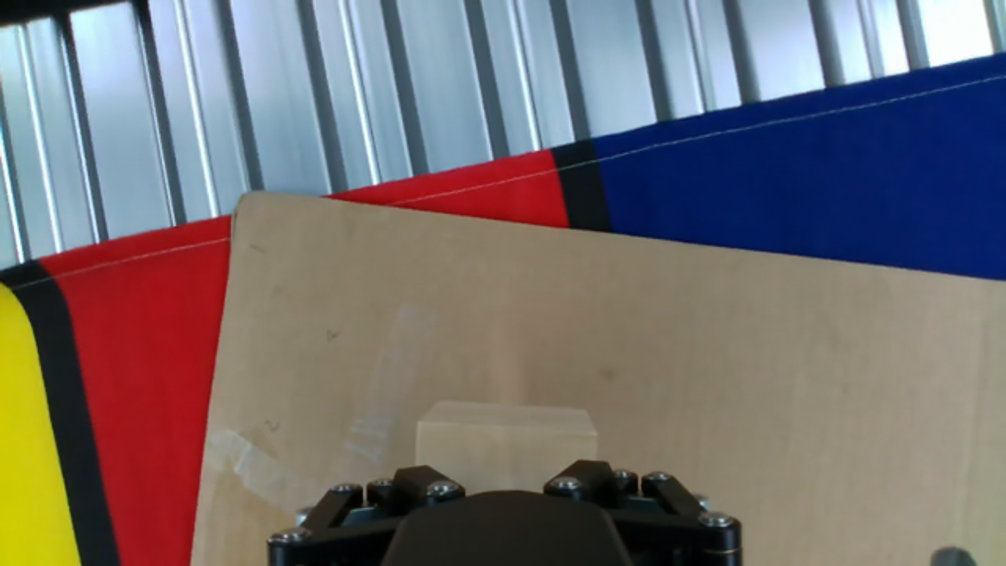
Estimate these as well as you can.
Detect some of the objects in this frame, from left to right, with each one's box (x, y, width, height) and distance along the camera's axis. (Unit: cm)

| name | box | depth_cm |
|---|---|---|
| corrugated metal sheet | [0, 0, 1006, 266] | 34.5 |
| multicolored fabric sheet | [0, 57, 1006, 509] | 34.2 |

